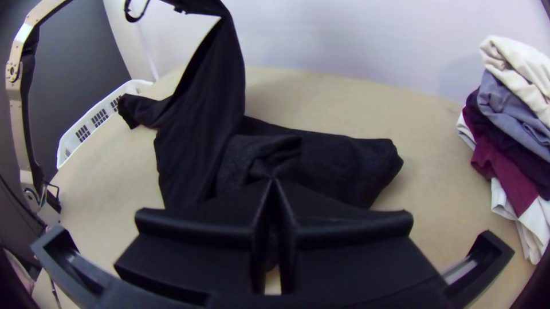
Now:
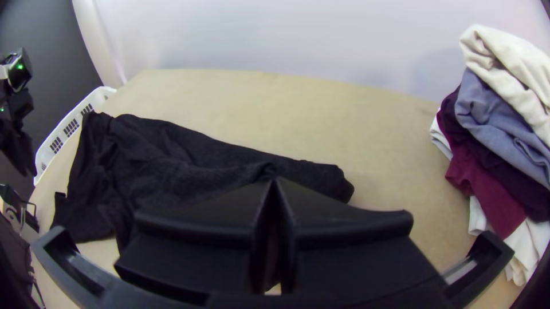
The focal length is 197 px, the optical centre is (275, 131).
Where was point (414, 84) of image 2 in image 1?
[440, 88]
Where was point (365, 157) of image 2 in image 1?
[405, 144]
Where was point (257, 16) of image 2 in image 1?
[301, 20]
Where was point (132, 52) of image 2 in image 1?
[167, 49]
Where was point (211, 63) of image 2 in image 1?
[251, 62]
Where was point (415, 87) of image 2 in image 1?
[441, 91]
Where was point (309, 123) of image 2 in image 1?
[356, 115]
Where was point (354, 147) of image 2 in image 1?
[396, 136]
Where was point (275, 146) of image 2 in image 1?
[329, 133]
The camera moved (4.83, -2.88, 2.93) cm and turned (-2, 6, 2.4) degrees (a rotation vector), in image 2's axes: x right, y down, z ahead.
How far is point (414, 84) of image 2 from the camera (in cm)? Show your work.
In image 1: (440, 88)
Lens distortion: too large to triangulate
Depth ≈ 33.8 cm
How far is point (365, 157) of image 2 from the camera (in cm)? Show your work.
In image 1: (405, 144)
Lens distortion: too large to triangulate
Depth ≈ 21.8 cm
